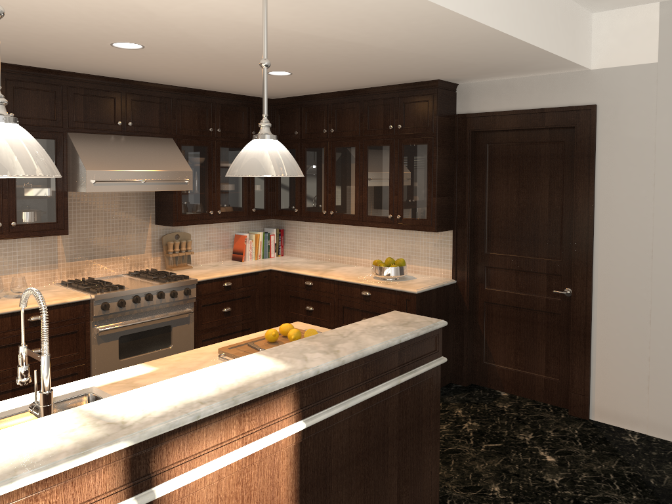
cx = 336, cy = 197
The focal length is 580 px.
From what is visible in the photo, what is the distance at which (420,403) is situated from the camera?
9.13ft

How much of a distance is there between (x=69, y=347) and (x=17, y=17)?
95.4 inches

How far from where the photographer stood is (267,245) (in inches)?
244

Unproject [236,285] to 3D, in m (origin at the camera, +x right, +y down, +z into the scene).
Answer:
(-0.92, 0.81, 5.36)

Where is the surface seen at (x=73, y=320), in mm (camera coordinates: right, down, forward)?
(-1914, 898, 4219)

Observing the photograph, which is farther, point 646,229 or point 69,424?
point 646,229

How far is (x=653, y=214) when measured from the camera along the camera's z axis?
4.00 meters

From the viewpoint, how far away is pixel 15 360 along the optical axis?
12.9 feet

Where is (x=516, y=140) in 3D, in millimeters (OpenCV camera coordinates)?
(1470, -465, 4711)

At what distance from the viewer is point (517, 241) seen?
475 cm

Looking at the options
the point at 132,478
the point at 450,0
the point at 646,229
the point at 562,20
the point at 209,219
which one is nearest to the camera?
the point at 132,478

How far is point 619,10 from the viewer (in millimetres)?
4110

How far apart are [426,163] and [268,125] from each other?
2719 mm

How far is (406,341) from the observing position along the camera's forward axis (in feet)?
8.72

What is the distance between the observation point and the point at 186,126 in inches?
207

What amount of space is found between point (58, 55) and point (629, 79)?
390 centimetres

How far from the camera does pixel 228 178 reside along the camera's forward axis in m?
5.64

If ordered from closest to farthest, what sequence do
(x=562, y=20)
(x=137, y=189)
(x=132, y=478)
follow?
(x=132, y=478)
(x=562, y=20)
(x=137, y=189)

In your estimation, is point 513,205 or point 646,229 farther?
point 513,205

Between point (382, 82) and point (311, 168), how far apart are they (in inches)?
49.0

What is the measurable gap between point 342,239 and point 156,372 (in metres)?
3.35

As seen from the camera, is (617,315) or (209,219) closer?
(617,315)

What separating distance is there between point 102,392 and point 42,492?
102cm
